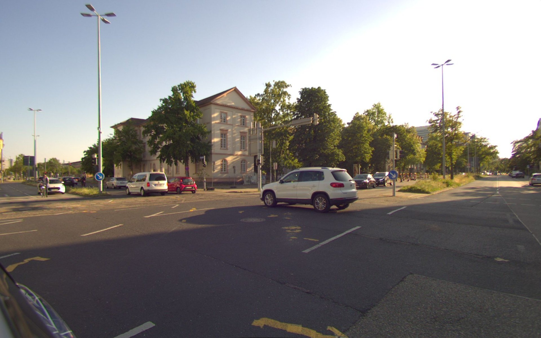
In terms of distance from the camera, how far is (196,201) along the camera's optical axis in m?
15.4

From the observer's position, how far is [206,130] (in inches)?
1783

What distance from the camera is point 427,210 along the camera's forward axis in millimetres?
10892

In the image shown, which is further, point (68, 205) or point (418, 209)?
point (68, 205)

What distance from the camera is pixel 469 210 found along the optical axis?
436 inches

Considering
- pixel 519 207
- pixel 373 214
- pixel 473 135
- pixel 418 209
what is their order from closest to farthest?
pixel 373 214 → pixel 418 209 → pixel 519 207 → pixel 473 135

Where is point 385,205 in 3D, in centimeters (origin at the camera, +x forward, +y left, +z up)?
(1249, -529, -163)

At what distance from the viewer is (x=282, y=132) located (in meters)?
50.6

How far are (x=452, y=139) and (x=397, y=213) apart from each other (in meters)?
34.6

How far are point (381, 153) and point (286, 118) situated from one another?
2631 centimetres

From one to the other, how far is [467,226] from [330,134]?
38841 millimetres

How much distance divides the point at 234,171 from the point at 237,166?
8916 millimetres

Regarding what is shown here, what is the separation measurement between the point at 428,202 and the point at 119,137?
60.7 meters

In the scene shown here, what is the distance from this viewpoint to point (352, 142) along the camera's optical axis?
57.0 meters

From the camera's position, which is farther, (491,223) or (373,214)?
(373,214)

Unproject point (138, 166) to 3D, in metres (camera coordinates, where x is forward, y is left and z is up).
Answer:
(64.13, 29.14, 0.37)

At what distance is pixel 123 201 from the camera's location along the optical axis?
54.2 feet

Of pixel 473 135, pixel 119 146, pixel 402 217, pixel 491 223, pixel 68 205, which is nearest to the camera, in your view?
pixel 491 223

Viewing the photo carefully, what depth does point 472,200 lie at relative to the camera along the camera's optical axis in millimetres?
15180

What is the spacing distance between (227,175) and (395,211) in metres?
37.1

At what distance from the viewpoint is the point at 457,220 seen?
848cm

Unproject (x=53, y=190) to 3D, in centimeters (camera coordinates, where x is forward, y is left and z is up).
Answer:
(2538, 1919, -194)

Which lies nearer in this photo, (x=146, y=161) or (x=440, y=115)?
(x=440, y=115)
